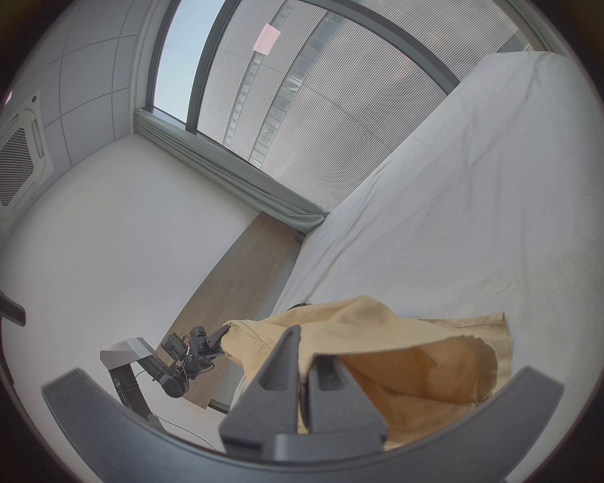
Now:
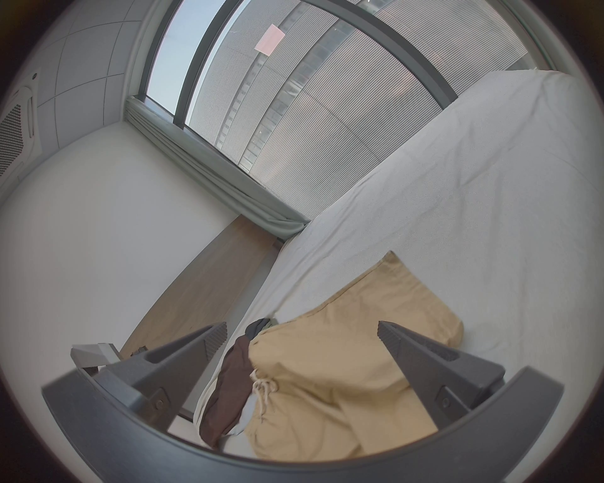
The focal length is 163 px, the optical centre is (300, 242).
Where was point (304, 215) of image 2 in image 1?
[323, 207]
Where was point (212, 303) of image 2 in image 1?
[243, 297]
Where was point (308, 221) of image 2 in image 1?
[327, 212]
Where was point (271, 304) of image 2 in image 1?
[303, 291]
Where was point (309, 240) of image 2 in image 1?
[332, 230]
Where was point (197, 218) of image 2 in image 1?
[220, 218]
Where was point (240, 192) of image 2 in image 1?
[260, 191]
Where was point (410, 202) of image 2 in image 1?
[426, 186]
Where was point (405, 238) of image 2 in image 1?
[425, 216]
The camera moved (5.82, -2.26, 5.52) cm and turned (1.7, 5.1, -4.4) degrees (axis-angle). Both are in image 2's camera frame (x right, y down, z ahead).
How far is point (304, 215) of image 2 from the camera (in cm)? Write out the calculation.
Match in image 1: (323, 207)
Lens distortion: small
Without the rotation = (323, 207) rotated by (-1.7, -5.1, 4.4) degrees = (311, 214)
Shift in x = 311 - 304 = 7 px, too small to triangulate
Estimated depth ≈ 133.7 cm
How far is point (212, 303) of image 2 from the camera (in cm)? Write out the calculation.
Match in image 1: (243, 297)
Lens distortion: too large to triangulate
Estimated depth ≈ 90.1 cm
